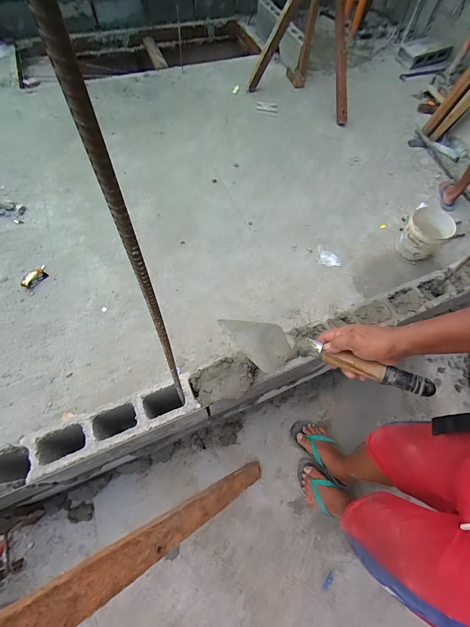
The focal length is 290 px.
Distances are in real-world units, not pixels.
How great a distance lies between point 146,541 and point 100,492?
604 millimetres

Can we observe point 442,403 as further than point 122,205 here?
Yes

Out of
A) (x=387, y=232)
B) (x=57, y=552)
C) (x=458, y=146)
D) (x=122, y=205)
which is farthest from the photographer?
(x=458, y=146)

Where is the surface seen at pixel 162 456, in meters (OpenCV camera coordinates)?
(-0.257, 0.502, 1.010)

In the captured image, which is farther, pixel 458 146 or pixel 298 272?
pixel 458 146

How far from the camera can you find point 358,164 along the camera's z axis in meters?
1.802

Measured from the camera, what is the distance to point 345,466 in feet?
2.956

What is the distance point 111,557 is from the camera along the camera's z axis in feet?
1.359

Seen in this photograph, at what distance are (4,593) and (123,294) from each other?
41.50 inches

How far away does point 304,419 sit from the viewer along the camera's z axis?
1.122 meters

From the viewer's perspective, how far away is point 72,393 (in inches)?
43.95

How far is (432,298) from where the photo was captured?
0.836m

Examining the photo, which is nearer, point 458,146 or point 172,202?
point 172,202

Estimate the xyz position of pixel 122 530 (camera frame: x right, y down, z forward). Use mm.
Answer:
(-374, 720, 955)

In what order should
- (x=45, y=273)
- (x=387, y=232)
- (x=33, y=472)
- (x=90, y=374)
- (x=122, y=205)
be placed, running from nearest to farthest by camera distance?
(x=122, y=205) < (x=33, y=472) < (x=90, y=374) < (x=45, y=273) < (x=387, y=232)

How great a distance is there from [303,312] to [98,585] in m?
1.132

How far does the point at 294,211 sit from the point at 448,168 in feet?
3.401

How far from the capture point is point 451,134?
1.733 metres

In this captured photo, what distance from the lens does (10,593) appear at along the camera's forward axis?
825mm

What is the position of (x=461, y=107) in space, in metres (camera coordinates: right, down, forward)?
(1.230, -1.117, 1.557)

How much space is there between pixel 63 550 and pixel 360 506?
928 mm

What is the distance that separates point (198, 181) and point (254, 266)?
0.622 meters

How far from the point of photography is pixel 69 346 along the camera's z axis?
3.922 ft
